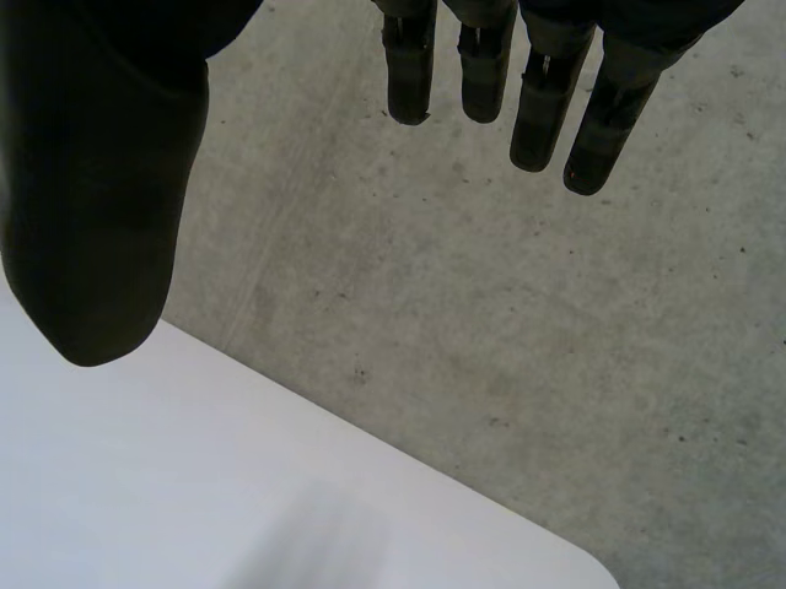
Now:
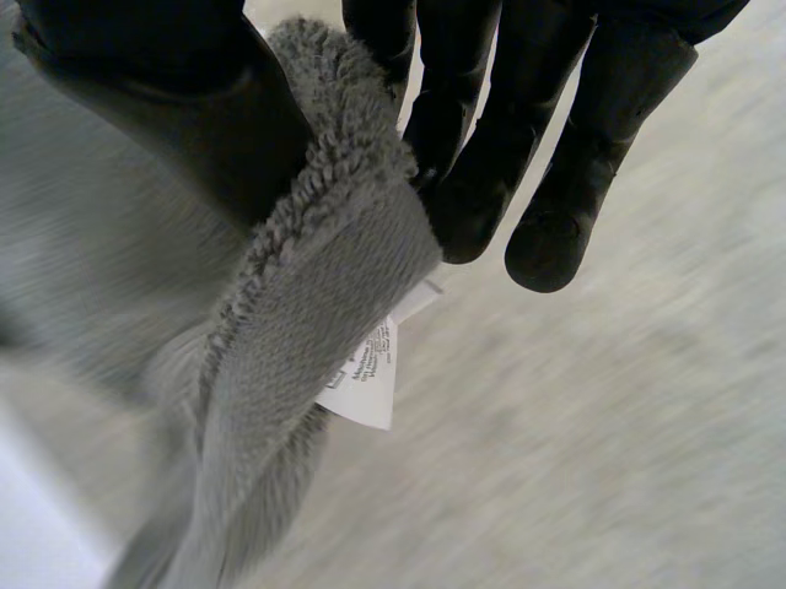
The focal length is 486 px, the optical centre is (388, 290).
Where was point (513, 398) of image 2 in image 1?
[458, 156]
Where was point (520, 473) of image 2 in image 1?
[468, 211]
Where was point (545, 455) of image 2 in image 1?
[485, 195]
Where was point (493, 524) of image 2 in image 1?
[452, 250]
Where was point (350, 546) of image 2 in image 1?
[353, 287]
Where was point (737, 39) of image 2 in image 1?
out of view
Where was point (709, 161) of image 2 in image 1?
out of view
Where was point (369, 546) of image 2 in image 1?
[366, 284]
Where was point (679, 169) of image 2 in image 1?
out of view
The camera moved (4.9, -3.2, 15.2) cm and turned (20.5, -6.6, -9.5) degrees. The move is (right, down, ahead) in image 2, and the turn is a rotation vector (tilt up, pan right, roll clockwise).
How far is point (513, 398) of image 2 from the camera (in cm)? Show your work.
In image 1: (458, 156)
Lens distortion: small
Without the rotation = (458, 156) rotated by (-20.5, 6.6, 9.5) degrees = (521, 350)
Parallax in y = 350 − 398 = -48 px
Pixels from centre = 350 − 290 = 60 px
Depth = (focal length × move down − pixels from centre × move ahead) ÷ parallax = (486 × (-3.2) − 60 × 15.2) ÷ (-48) = (-1555.2 − 912) ÷ (-48) = -2467.2 ÷ (-48) = 51.4 cm
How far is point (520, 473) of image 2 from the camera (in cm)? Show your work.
In image 1: (468, 211)
Lens distortion: small
Without the rotation = (468, 211) rotated by (-20.5, 6.6, 9.5) degrees = (526, 406)
Parallax in y = 406 − 473 = -67 px
Pixels from centre = 406 − 290 = 116 px
Depth = (focal length × move down − pixels from centre × move ahead) ÷ parallax = (486 × (-3.2) − 116 × 15.2) ÷ (-67) = (-1555.2 − 1763.2) ÷ (-67) = -3318.4 ÷ (-67) = 49.5 cm
